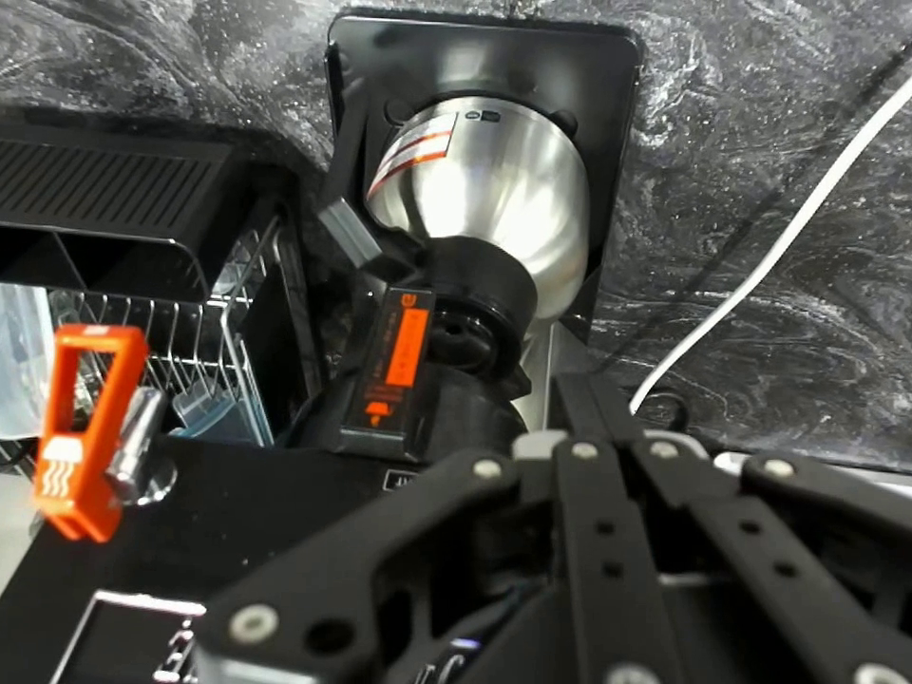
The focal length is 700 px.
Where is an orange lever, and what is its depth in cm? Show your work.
Pixel: (74, 497)
Endpoints: (71, 538), (104, 326)
Apparent size = √((104 - 71)² + (538 - 326)²) = 215 px
Real size ≈ 6.8 cm
Distance from the camera = focal length · real size / apparent size = 700 · 6.8 / 215 = 22.1 cm
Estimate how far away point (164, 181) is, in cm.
50.4
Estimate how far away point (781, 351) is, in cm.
67.3
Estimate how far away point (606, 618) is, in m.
0.077
